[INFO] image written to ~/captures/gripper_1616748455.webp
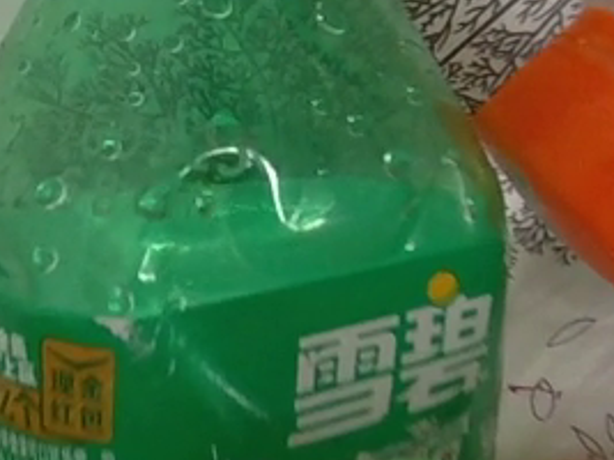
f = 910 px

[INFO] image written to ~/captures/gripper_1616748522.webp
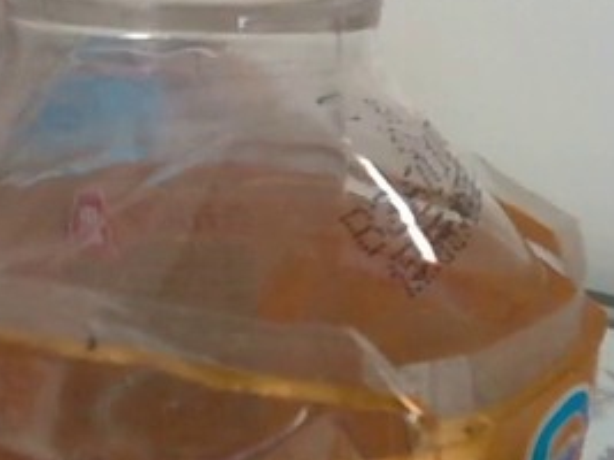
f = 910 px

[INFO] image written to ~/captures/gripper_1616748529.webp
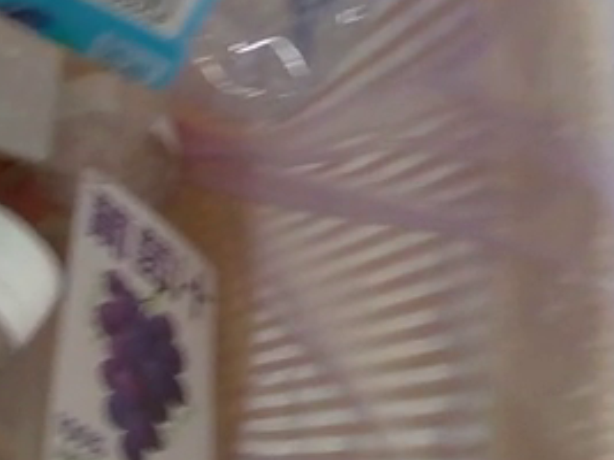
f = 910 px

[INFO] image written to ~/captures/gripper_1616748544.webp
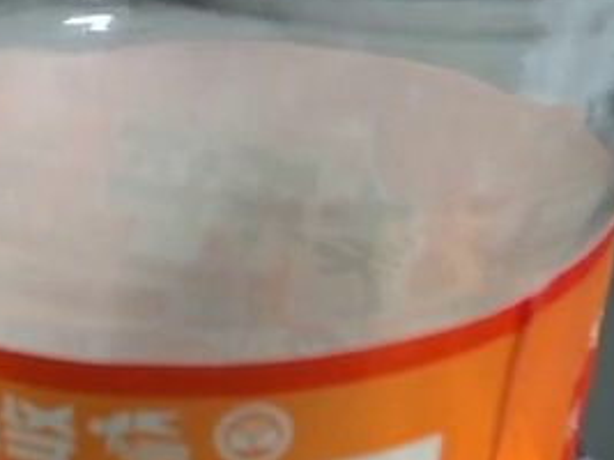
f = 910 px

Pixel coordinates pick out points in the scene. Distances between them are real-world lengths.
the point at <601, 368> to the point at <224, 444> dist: 63.9 cm.
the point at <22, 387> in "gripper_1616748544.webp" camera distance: 5.2 cm.
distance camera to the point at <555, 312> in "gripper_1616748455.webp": 14.4 cm.
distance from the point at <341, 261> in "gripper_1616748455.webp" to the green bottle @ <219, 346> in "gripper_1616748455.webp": 1.3 cm.
